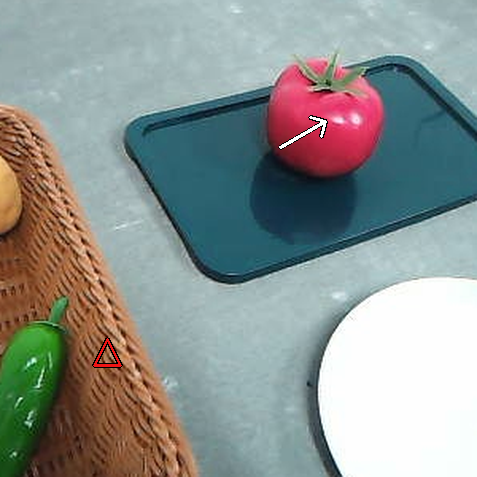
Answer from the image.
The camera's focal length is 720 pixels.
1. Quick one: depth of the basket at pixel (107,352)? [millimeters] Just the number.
355
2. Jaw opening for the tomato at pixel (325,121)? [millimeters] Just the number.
82
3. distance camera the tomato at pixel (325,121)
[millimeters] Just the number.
479
